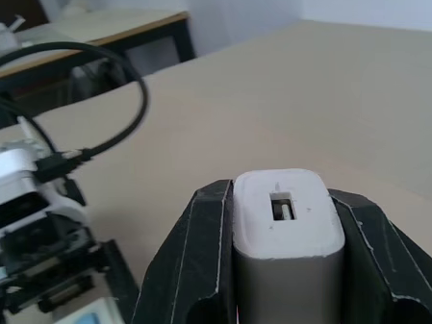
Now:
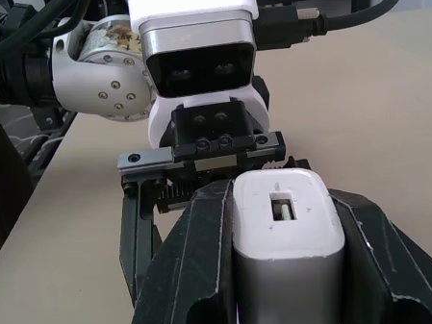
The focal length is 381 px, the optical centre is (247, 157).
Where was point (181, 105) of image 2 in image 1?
[6, 231]
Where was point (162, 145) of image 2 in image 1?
out of view
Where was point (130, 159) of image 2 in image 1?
out of view
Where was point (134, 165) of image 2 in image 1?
out of view
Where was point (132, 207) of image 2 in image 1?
out of view
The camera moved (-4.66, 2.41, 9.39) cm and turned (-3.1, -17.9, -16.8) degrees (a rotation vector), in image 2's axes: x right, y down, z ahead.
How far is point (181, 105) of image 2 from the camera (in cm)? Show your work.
Same point in image 1: (6, 231)
Lens distortion: small
With the camera's turn undone = (6, 231) rotated by (3.1, 17.9, 16.8) degrees = (142, 155)
Parallax in y = 155 - 105 = 50 px
Pixels from centre = 155 - 157 = -2 px
Depth = (focal length * move down - pixels from centre * move ahead) / parallax = (381 * 2.41 - (-2) * 9.39) / 50 = (918.21 - (-18.78)) / 50 = 936.99 / 50 = 18.7 cm
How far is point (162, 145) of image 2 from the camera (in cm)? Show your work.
Same point in image 1: out of view, so can't triangulate
Depth by eye: about 19.1 cm
